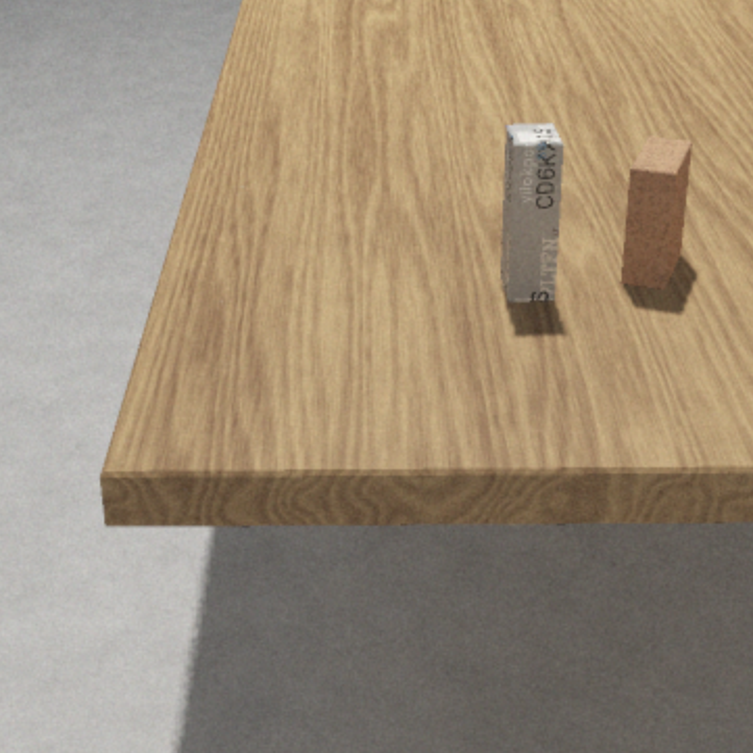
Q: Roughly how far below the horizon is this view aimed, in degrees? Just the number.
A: 31
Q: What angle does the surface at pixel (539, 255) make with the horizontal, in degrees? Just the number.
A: 90
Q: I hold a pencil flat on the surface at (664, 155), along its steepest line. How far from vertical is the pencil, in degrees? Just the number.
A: 90
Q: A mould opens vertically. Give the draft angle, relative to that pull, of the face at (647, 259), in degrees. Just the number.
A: 0
